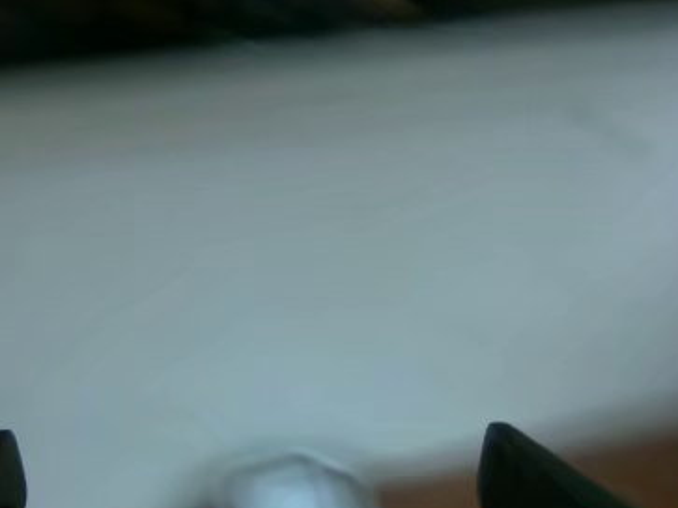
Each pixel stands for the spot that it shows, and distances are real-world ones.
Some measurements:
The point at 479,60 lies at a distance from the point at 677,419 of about 47.7 cm.
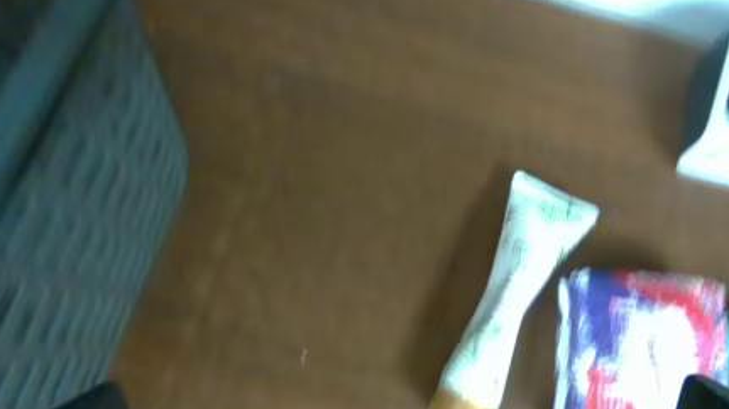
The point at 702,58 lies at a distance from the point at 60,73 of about 53.6 cm.
